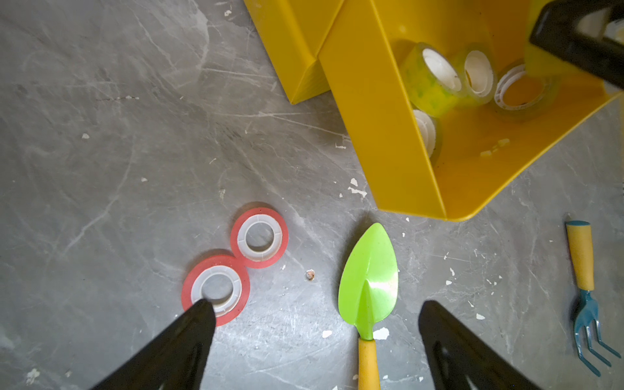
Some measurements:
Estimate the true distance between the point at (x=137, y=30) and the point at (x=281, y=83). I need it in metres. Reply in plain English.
Approximately 0.127 meters.
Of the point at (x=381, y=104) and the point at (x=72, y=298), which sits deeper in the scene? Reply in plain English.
The more distant is the point at (x=72, y=298).
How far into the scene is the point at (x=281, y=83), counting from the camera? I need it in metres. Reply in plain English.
It's roughly 0.214 meters from the lens.
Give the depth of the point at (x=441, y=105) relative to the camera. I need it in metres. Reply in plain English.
Estimated at 0.153 meters.
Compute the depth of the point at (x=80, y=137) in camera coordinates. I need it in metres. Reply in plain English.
It's 0.170 meters away.
